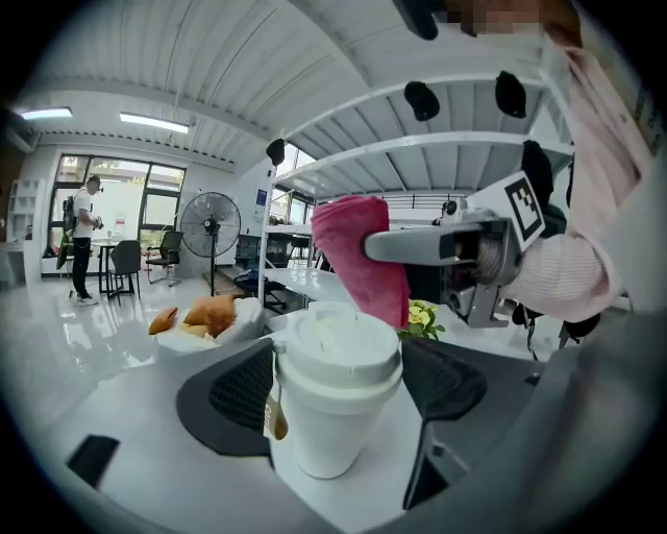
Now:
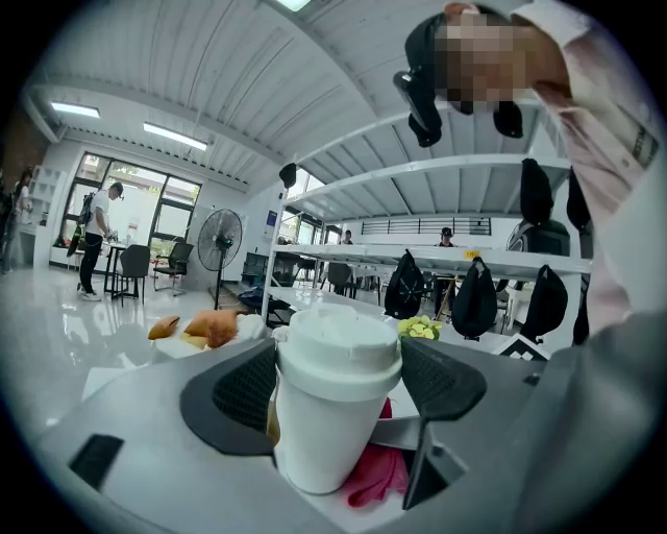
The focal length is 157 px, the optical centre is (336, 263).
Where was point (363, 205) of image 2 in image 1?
[356, 181]
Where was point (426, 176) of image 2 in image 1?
[423, 151]
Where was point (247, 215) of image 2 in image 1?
[236, 196]
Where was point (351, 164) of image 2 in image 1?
[343, 137]
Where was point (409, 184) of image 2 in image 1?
[404, 158]
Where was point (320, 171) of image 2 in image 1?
[310, 146]
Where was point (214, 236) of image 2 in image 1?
[205, 221]
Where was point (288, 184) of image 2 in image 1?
[276, 161]
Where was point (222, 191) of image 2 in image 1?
[208, 173]
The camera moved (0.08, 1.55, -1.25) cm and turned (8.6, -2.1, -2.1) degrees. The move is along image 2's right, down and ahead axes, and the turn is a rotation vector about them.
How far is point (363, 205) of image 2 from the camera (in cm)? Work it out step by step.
Same point in image 1: (356, 181)
Lens distortion: small
With the camera's turn undone = (356, 181) rotated by (-8.6, 2.1, 2.1) degrees = (363, 209)
Parallax in y = 209 − 205 = 4 px, too small to triangulate
Depth by eye ≈ 115.4 cm
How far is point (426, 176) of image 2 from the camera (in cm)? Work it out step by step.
Same point in image 1: (423, 151)
Lens distortion: too large to triangulate
Depth by eye ≈ 65.3 cm
